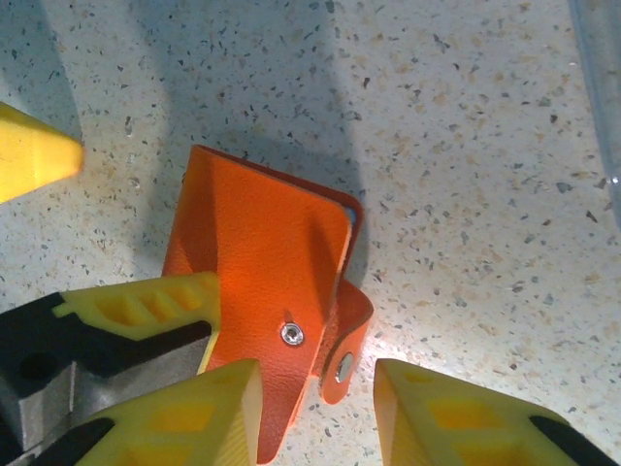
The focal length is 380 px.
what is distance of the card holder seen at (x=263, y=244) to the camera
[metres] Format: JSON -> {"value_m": 0.130}
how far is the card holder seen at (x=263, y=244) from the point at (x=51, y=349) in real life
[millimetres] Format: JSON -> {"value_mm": 68}
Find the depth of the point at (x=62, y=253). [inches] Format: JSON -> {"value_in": 7.4}
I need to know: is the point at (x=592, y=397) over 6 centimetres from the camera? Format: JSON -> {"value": true}
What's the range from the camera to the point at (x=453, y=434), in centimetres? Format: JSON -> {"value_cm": 5.9}
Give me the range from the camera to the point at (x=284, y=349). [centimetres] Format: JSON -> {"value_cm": 13.1}
